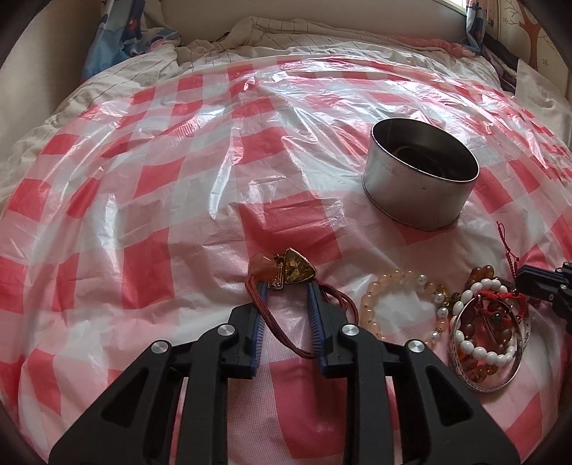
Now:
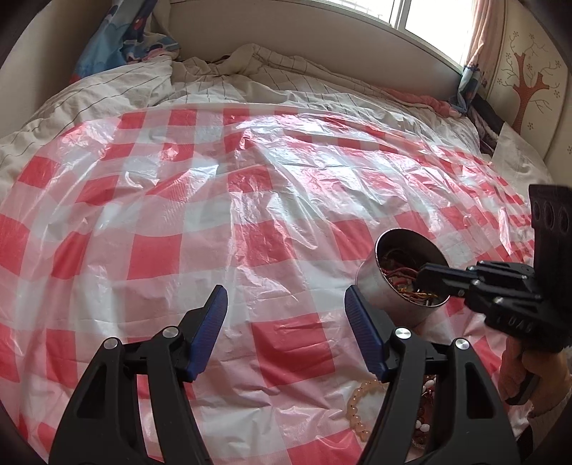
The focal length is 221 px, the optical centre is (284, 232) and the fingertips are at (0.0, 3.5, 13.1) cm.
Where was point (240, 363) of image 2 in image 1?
[225, 249]
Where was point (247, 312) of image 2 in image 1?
[237, 196]
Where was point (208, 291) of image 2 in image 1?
[200, 186]
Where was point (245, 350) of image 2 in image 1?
[231, 233]
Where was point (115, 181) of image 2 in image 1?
[129, 137]
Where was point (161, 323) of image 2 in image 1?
[154, 224]
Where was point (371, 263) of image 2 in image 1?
[371, 146]
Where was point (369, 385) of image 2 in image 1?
[389, 279]
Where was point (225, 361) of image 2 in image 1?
[208, 245]
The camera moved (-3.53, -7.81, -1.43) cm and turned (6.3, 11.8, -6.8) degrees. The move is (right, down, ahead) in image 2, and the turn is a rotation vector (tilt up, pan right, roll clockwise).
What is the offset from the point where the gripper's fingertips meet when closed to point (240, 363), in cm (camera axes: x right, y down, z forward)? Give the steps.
Same point in image 1: (225, 249)
Lens distortion: too large to triangulate
Depth by eye ≈ 13.5 cm
Right of the camera ≈ -3.1 cm
Down from the camera ≈ 9.3 cm
Offset = (right, down, depth) - fingertips = (-3.1, 9.3, 13.5) - (0.0, 3.5, 13.1) = (-3.1, 5.8, 0.4) cm
If I closed now, would that point be between the fingertips? no
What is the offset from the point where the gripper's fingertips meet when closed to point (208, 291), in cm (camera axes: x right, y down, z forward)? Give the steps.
Same point in image 1: (200, 186)
Lens distortion: too large to triangulate
Depth by eye ≈ 16.9 cm
Right of the camera ≈ -6.2 cm
Down from the camera ≈ 4.8 cm
Offset = (right, down, depth) - fingertips = (-6.2, 4.8, 16.9) - (0.0, 3.5, 13.1) = (-6.2, 1.3, 3.8) cm
If I closed now, would that point be between the fingertips? no
